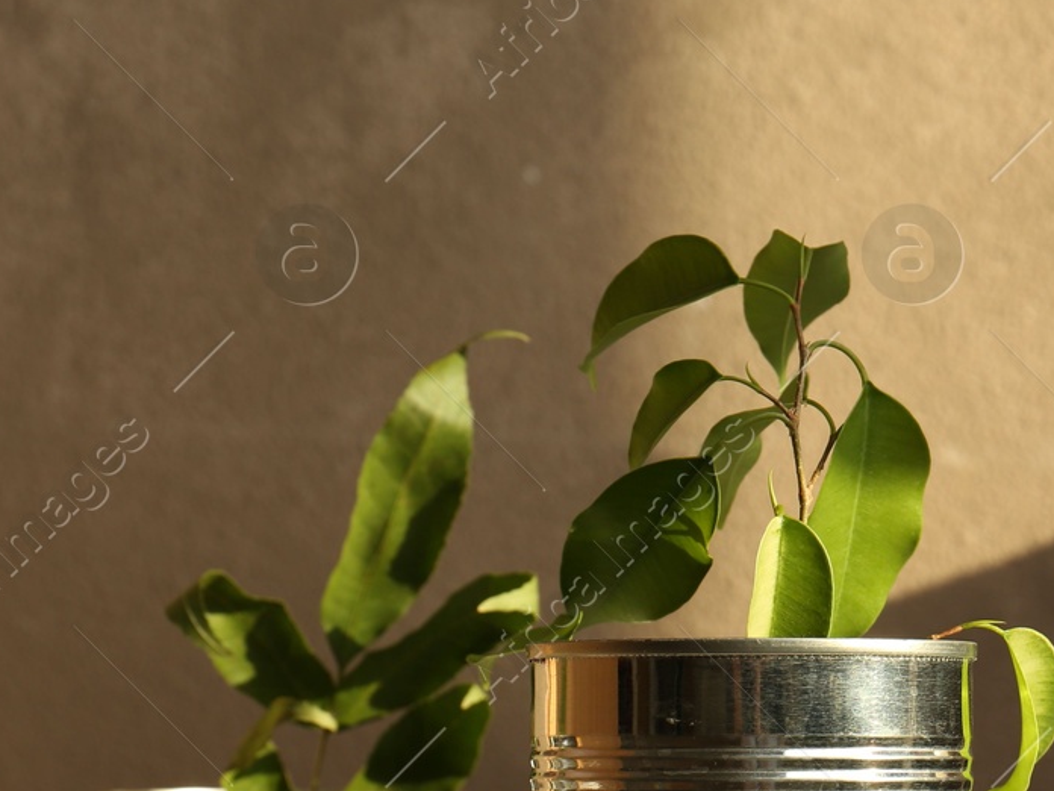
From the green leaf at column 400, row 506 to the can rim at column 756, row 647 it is 18 centimetres.
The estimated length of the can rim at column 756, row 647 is 8 centimetres.
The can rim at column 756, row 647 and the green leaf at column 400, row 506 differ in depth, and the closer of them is the can rim.
